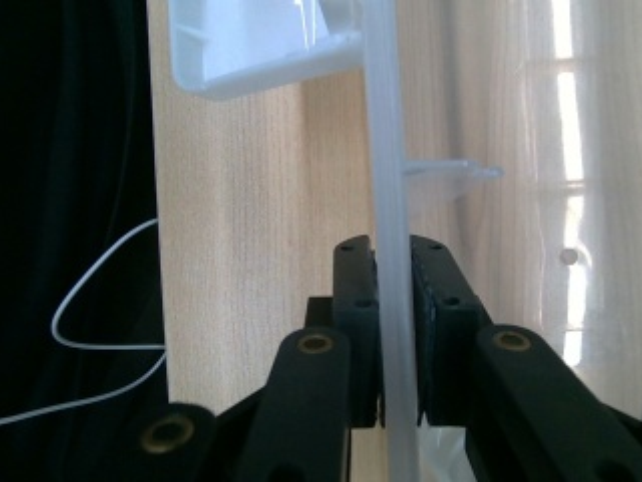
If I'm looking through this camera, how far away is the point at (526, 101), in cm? 16.1 centimeters
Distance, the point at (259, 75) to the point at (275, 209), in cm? 7.9 centimeters
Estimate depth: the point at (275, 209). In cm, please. 17.1 centimeters
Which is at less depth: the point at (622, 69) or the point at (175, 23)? the point at (175, 23)
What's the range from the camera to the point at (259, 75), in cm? 9.6 centimeters
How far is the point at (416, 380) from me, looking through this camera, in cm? 6.2 centimeters
